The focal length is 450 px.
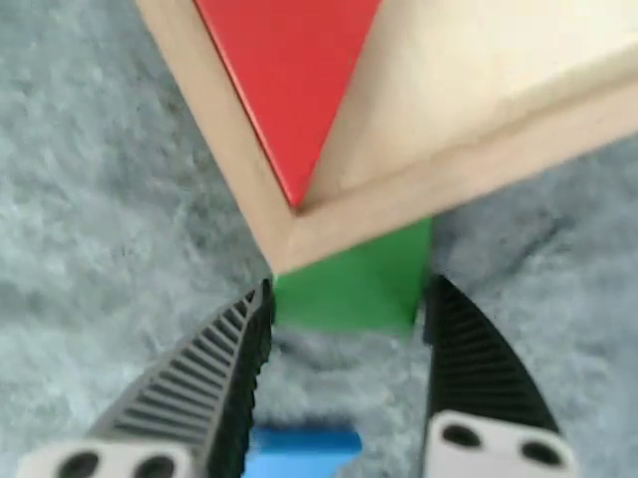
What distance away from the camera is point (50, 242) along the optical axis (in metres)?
0.116

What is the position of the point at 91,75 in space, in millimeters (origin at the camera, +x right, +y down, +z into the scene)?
(-51, -37, 101)

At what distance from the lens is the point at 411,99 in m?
0.102

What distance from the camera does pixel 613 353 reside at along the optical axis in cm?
12.9

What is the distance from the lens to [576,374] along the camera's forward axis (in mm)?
132

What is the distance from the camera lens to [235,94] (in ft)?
0.308

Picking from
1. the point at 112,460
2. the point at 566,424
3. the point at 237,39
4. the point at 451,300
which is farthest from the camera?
the point at 566,424

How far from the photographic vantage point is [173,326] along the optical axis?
0.125 m

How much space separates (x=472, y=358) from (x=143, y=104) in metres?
0.091

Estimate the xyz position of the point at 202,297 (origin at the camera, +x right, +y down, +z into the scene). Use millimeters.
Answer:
(-31, 15, 122)

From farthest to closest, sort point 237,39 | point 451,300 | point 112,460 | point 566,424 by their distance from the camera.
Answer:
1. point 566,424
2. point 451,300
3. point 237,39
4. point 112,460

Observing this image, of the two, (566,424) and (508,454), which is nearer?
(508,454)

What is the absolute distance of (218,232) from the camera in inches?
4.52

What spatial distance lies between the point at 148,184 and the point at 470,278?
0.282 feet

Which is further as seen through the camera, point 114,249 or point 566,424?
point 566,424

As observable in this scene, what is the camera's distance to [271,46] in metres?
0.091

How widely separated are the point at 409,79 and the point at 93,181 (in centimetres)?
7.9

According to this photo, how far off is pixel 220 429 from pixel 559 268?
0.307ft

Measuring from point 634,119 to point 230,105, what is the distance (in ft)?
0.284

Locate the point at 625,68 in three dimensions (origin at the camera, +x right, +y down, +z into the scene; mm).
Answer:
(68, -38, 99)

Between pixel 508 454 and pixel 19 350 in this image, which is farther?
pixel 19 350

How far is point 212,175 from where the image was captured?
11.0cm

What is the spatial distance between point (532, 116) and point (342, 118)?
0.140 feet
